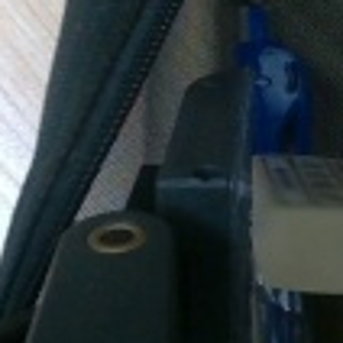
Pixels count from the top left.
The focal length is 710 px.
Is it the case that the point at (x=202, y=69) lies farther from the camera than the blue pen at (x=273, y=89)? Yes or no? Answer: Yes.
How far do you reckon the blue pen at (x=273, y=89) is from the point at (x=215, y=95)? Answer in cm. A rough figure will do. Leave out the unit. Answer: 4
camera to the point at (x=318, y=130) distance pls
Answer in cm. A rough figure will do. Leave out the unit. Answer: 15
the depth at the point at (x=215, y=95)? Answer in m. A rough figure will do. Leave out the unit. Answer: 0.10
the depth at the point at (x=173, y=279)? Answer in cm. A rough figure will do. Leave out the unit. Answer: 7
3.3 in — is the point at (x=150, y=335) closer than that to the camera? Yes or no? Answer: Yes.
